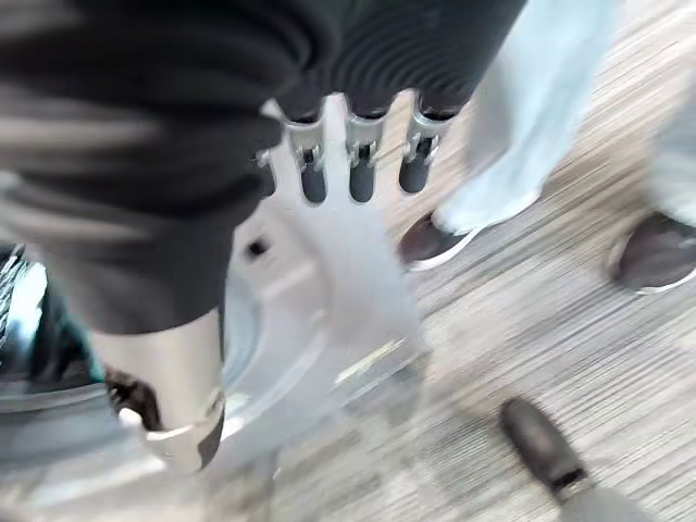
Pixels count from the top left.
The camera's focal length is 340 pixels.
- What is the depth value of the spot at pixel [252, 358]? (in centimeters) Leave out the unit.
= 35.4
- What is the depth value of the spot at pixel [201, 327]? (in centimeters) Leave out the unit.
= 7.2
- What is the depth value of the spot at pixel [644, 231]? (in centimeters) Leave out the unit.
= 49.7
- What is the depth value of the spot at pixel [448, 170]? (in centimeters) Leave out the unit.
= 71.5
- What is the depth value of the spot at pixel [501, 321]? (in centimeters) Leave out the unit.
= 55.6
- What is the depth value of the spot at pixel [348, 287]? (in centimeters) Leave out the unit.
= 33.1
